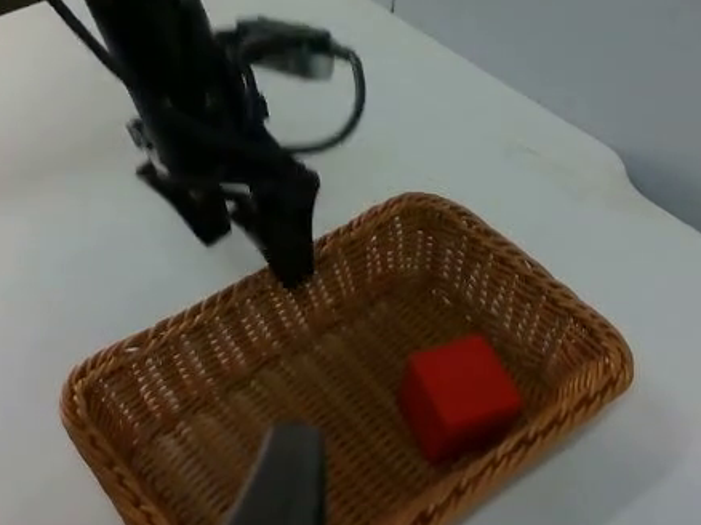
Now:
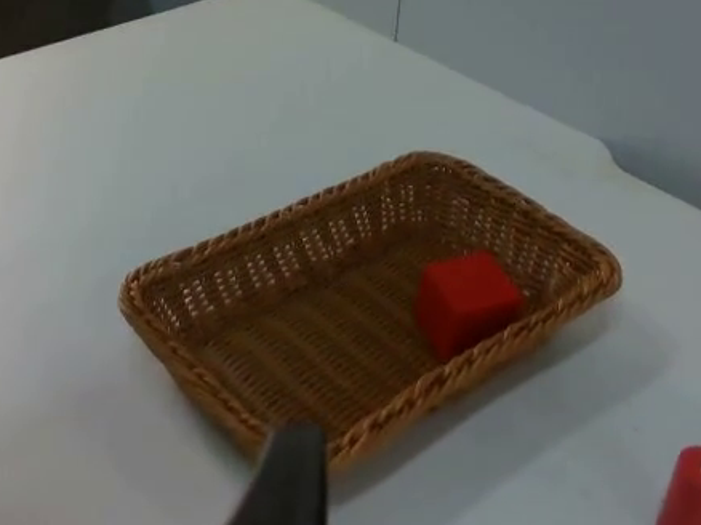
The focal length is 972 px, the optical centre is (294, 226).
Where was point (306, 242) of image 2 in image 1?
[280, 308]
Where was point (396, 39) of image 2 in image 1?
[392, 9]
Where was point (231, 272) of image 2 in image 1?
[193, 352]
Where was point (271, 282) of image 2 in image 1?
[239, 356]
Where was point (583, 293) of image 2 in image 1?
[589, 394]
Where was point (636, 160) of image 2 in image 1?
[652, 176]
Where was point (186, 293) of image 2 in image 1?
[141, 381]
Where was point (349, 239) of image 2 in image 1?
[329, 298]
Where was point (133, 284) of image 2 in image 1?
[77, 385]
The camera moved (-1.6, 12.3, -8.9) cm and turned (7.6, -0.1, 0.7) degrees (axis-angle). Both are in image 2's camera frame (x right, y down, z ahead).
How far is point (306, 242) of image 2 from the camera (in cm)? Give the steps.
In image 1: (280, 308)
Lens distortion: small
With the camera's turn undone = (280, 308) rotated by (-7.6, 0.1, -0.7) degrees = (283, 440)
Disparity in y = 440 - 242 = 198 px
Pixels from centre = 440 - 226 = 214 px
Depth = (focal length * move down - pixels from centre * move ahead) / disparity = (972 * 12.3 - 214 * (-8.9)) / 198 = (11955.6 - (-1904.6)) / 198 = 13860.2 / 198 = 70.0 cm
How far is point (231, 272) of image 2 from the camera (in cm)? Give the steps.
In image 1: (193, 352)
Lens distortion: small
With the camera's turn undone = (193, 352) rotated by (-7.6, 0.1, -0.7) degrees = (194, 487)
Disparity in y = 487 - 272 = 215 px
Pixels from centre = 487 - 226 = 261 px
Depth = (focal length * move down - pixels from centre * move ahead) / disparity = (972 * 12.3 - 261 * (-8.9)) / 215 = (11955.6 - (-2322.9)) / 215 = 14278.5 / 215 = 66.4 cm
